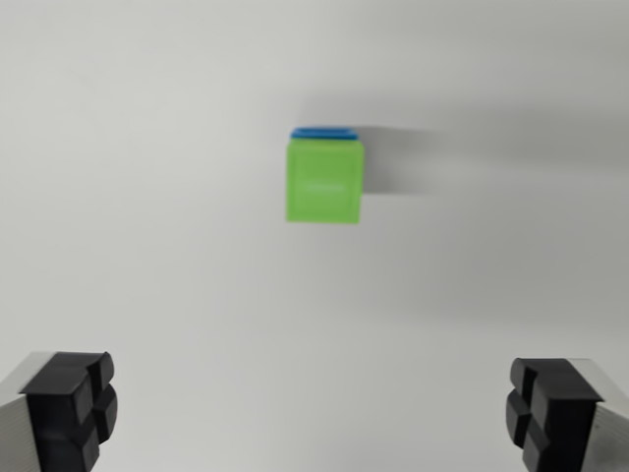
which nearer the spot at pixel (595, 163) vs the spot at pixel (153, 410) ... The spot at pixel (595, 163)
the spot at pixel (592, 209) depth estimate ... 46.1 cm
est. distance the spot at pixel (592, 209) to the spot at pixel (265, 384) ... 36.0 cm
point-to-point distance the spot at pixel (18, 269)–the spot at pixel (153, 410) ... 19.6 cm
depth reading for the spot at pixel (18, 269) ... 48.7 cm
